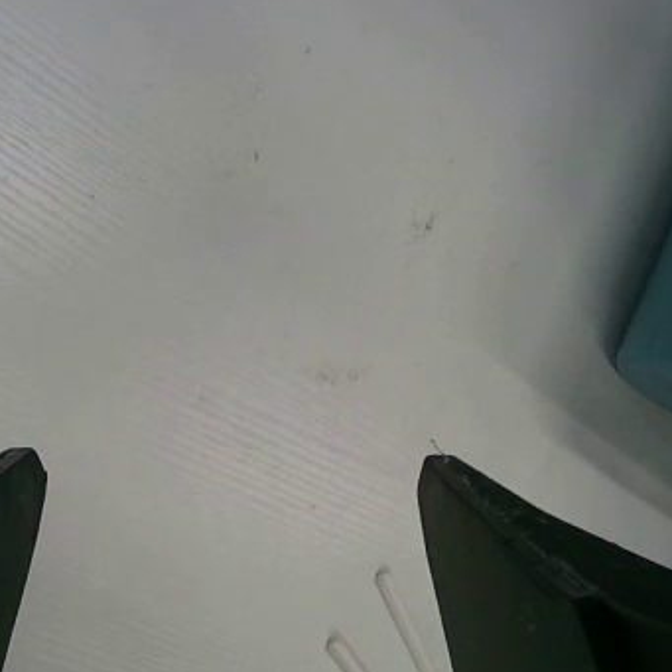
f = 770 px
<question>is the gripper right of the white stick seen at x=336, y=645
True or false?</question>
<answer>false</answer>
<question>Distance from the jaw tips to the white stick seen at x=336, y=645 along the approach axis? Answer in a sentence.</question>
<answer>The fingertips would draw level with the white stick seen at x=336, y=645 after a forward move of 5.3cm.</answer>
